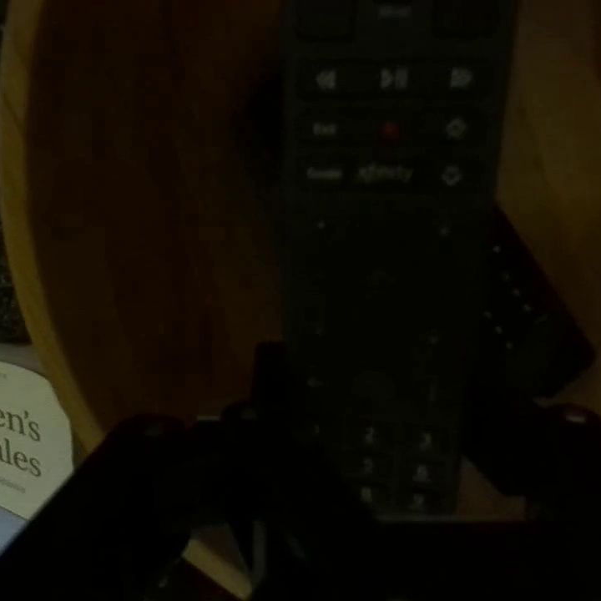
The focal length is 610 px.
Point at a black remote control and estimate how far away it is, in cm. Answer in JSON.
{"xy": [395, 76], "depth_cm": 11.7}
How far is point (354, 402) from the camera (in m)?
0.149
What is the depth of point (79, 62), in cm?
15.8
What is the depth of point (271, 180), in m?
0.247
